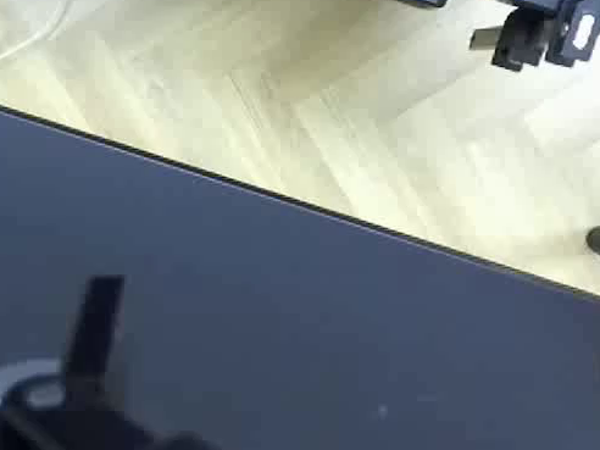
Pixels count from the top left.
Question: depth of pixel (x=150, y=114)
Say it as you would aloud.
Answer: one hundred forty-four centimetres

Question: depth of pixel (x=477, y=111)
Say it as you would aloud.
Answer: one hundred forty-four centimetres

Question: depth of pixel (x=390, y=185)
Say it as you would aloud.
Answer: one hundred forty-six centimetres

Question: depth of pixel (x=182, y=356)
Say it as you would aloud.
Answer: sixty-two centimetres

Question: depth of pixel (x=351, y=161)
Say it as you would aloud.
Answer: one hundred forty-five centimetres

Question: depth of pixel (x=107, y=96)
Say it as you would aloud.
Answer: one hundred forty-three centimetres

Question: Please tell me the depth of pixel (x=546, y=261) as seen from the camera. Say it as you would aloud.
Answer: one hundred forty-eight centimetres

